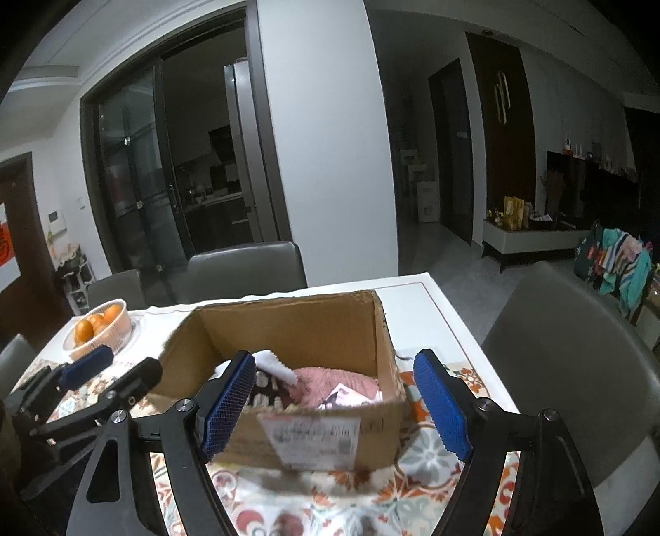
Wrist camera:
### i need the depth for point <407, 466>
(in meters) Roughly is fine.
0.23

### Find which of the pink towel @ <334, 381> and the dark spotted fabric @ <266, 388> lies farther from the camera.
pink towel

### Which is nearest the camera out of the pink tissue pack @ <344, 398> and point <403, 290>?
pink tissue pack @ <344, 398>

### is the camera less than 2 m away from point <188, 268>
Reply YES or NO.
YES

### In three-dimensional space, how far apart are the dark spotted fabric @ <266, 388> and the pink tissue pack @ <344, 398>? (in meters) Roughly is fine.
0.09

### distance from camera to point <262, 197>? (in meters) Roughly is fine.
1.44

